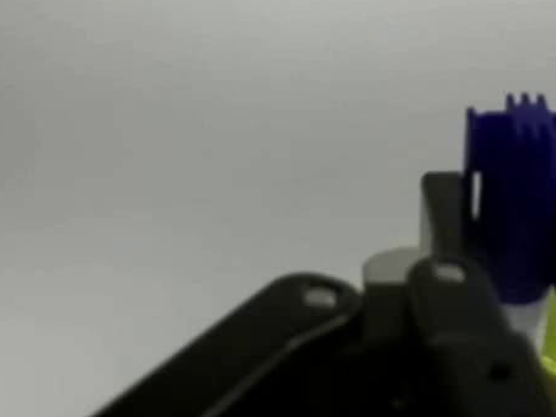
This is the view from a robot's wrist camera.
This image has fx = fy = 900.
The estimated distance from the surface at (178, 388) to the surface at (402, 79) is 0.236 metres.
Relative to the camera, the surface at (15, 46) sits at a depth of 0.338 metres.
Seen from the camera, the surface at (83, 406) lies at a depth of 0.338 metres.
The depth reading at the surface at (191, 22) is 0.332 metres.
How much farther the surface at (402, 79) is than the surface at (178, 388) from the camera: 0.219 metres.
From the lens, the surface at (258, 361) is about 0.110 metres away.
